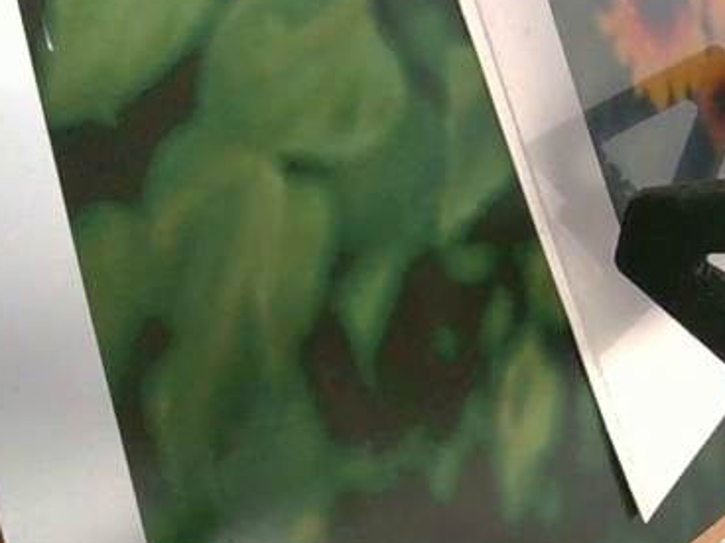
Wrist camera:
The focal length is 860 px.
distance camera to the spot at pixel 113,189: 11cm
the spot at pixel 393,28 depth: 14cm
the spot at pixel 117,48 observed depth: 11cm
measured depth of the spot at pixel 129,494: 10cm
